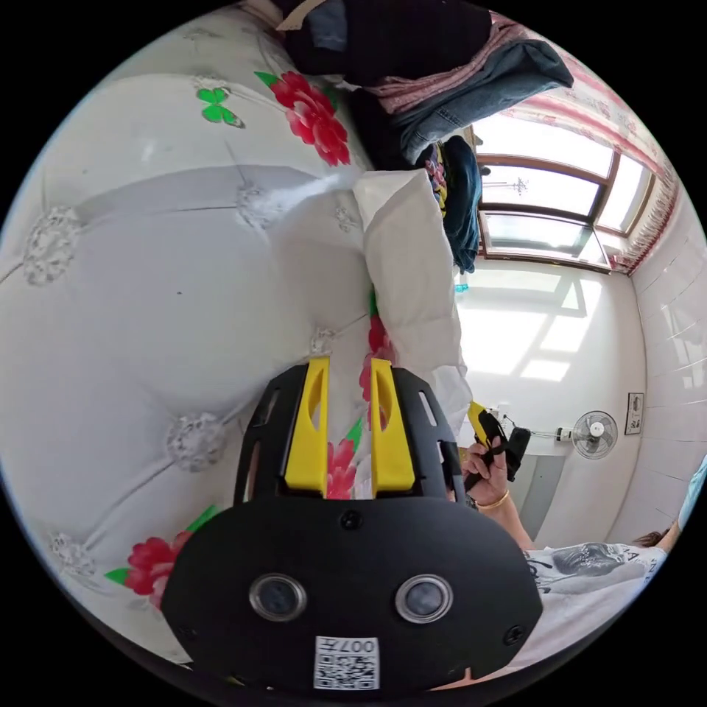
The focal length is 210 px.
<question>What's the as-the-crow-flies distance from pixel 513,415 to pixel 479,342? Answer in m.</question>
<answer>Approx. 0.78 m</answer>
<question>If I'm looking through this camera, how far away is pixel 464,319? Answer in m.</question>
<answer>Approx. 1.85 m</answer>
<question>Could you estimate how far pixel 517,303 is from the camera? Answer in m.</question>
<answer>Approx. 1.60 m</answer>
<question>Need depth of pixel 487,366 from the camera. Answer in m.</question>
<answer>Approx. 1.72 m</answer>
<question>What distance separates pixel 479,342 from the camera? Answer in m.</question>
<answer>Approx. 1.78 m</answer>
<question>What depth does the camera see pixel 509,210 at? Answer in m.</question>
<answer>Approx. 1.34 m</answer>
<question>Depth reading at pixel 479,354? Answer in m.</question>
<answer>Approx. 1.77 m</answer>
